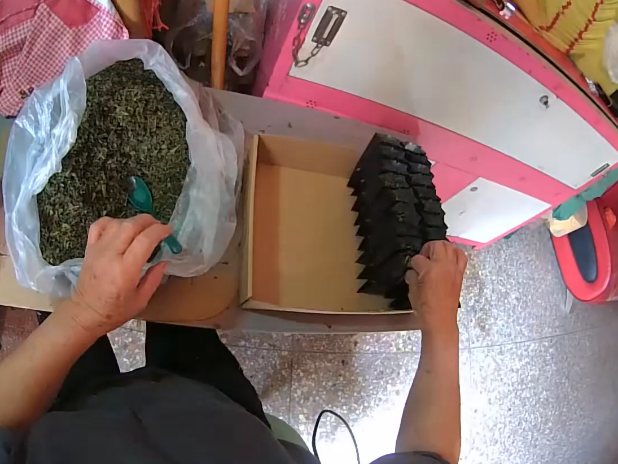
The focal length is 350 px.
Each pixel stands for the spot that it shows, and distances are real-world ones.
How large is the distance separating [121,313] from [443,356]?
0.38 metres

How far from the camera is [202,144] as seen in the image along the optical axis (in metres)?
0.45

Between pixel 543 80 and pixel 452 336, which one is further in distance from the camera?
pixel 543 80

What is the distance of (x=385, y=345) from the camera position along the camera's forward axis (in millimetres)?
1196

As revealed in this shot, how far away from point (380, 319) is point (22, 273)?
0.54 meters

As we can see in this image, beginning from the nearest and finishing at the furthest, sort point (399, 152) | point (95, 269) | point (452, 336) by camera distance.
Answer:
point (95, 269), point (452, 336), point (399, 152)

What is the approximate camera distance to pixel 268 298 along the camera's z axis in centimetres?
53.7

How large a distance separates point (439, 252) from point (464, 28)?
0.41 metres

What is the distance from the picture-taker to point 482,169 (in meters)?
0.93

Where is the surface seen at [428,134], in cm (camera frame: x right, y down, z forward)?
(32.3, -25.1, 85.7)

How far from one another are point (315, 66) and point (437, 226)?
0.37 m

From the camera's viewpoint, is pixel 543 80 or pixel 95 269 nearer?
pixel 95 269

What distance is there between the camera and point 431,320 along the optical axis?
42.7 centimetres

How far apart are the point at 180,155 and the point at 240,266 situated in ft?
0.62

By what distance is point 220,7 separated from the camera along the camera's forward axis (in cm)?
63.0

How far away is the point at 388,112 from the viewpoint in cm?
79.6

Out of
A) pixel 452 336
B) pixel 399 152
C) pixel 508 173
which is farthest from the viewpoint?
pixel 508 173

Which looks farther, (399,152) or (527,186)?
(527,186)

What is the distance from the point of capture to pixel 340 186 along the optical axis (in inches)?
25.36

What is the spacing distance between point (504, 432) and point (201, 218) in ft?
5.59

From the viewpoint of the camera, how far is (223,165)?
0.47m

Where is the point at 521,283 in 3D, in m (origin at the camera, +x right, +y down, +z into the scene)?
(1.151, 0.299, 1.601)

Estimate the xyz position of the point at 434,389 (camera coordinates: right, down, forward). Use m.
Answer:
(0.164, 0.204, 0.395)
